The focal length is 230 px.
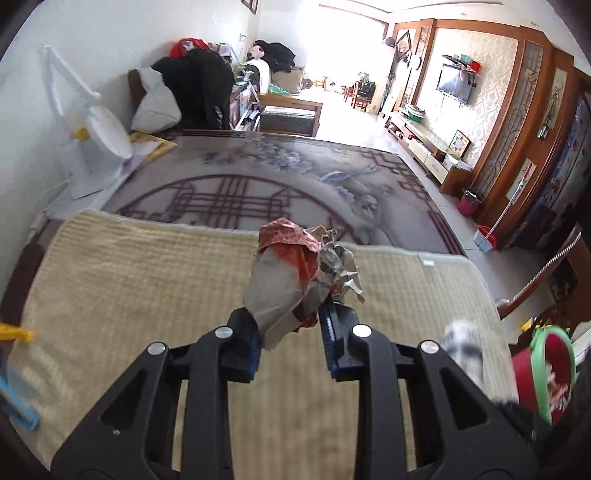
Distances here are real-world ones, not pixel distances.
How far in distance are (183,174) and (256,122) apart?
4.239 ft

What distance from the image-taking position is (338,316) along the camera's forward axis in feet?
0.29

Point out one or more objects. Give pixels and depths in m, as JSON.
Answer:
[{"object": "crumpled red-and-grey paper wrapper", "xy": [295, 273], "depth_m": 0.091}, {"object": "striped cloth", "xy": [129, 296], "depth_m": 0.216}]

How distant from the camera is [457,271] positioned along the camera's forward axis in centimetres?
32.0

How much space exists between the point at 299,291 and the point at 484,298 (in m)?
0.40

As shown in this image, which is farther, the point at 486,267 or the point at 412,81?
the point at 412,81

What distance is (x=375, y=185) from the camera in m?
0.47

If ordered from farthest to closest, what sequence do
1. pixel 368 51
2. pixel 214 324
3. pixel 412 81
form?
pixel 368 51 > pixel 412 81 > pixel 214 324

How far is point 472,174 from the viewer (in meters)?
1.96

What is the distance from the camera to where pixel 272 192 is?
0.40 meters

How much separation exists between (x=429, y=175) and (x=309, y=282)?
117.25 inches

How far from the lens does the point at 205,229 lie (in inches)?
12.29

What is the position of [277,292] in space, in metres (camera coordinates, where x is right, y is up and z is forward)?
(-0.007, -0.024, 0.086)

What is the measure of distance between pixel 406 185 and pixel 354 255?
0.999 ft

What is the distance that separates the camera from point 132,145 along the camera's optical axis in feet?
1.48

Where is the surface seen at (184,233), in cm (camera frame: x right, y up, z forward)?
(-15.7, -0.2, 30.2)

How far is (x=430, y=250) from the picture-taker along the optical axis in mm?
351

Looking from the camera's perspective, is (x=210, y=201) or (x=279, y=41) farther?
(x=279, y=41)
